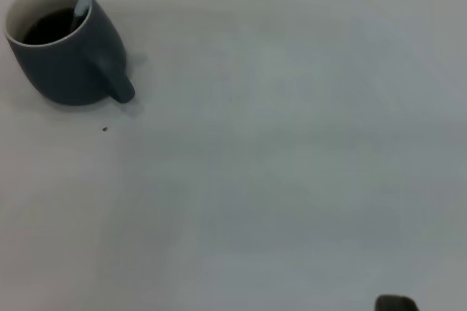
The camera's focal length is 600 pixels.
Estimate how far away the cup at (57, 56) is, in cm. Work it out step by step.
Actual span: about 9.2 cm
Edge pixels: (26, 75), (112, 26)
Apparent span = sqrt((112 - 26)^2 + (75 - 26)^2) = 99 px
Distance = focal length * actual span / apparent span = 600 * 9.2 / 99 = 55.8 cm
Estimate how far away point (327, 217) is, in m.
0.53
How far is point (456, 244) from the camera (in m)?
0.51
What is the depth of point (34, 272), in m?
0.52
